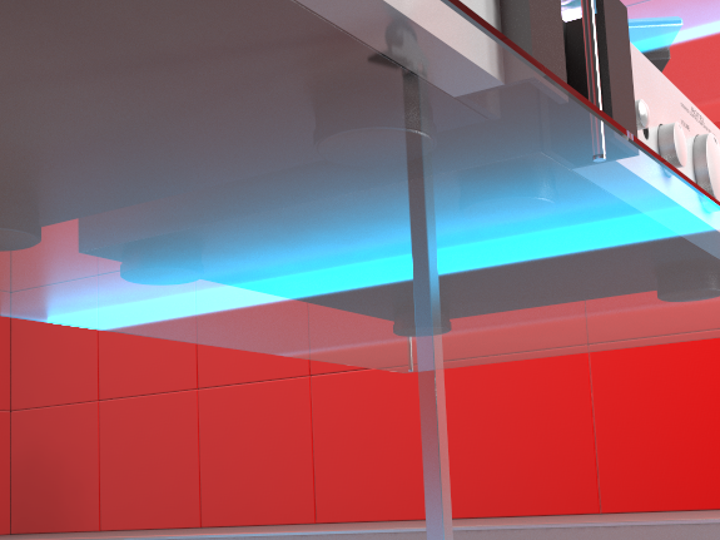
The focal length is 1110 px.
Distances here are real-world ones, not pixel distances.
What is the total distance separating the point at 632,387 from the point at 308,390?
1139 mm

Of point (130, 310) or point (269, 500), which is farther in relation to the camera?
point (269, 500)

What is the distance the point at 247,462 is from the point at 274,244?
3.31 metres

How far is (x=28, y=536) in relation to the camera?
3.86 metres

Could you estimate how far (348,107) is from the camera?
44 centimetres

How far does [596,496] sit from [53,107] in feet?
9.71

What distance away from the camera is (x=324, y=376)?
12.3ft

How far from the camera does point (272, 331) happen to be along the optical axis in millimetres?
983

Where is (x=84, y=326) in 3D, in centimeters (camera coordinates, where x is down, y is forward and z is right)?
(5, 91, -23)

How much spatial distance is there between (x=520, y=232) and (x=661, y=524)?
1794 millimetres

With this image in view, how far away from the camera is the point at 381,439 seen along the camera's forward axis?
142 inches

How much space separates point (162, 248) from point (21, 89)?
257 millimetres

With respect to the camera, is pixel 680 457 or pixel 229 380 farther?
pixel 229 380

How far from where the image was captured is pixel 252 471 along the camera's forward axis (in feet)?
12.7

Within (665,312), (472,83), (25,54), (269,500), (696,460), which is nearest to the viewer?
(25,54)

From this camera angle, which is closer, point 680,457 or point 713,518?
point 713,518

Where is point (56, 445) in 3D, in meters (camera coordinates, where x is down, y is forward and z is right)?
(0.70, 4.39, -1.20)

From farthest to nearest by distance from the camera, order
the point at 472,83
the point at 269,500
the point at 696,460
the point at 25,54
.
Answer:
1. the point at 269,500
2. the point at 696,460
3. the point at 472,83
4. the point at 25,54

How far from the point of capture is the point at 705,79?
1.01m

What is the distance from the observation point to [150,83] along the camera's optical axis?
40 cm

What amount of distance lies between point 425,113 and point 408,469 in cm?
316

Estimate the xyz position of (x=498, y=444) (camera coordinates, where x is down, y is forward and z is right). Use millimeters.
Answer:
(533, 3370, 426)

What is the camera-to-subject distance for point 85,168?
0.50 m
